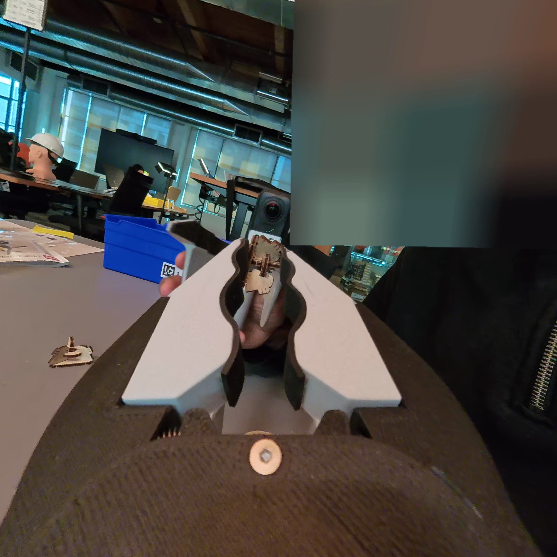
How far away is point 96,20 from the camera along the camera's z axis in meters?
4.01

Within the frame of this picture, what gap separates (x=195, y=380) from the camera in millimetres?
67

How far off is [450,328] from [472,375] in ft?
0.14

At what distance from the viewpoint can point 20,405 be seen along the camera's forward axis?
0.18 m

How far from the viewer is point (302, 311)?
9.6 cm

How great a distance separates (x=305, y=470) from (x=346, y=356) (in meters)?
0.03

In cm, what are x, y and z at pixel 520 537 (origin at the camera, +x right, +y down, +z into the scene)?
(4.0, 4.3, 4.6)

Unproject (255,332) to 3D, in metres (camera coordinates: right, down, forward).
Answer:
(-0.024, 0.054, 0.268)

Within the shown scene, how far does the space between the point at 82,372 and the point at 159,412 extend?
229 millimetres

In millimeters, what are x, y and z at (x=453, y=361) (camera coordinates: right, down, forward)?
(148, 71, 235)

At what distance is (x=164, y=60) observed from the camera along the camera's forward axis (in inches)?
162.83

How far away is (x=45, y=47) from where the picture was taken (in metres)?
4.52

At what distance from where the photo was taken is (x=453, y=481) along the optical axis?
52mm

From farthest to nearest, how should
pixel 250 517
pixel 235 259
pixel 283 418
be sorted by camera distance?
pixel 283 418, pixel 235 259, pixel 250 517

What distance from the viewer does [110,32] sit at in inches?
157.02

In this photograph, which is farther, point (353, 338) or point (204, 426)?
point (353, 338)

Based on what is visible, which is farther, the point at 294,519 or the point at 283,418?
the point at 283,418

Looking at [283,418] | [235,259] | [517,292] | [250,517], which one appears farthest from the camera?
[283,418]

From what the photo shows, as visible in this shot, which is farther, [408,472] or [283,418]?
[283,418]

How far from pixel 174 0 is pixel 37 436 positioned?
4.79 m

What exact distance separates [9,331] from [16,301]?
0.07m

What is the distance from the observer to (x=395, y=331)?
0.995ft

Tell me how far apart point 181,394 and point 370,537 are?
0.04 metres
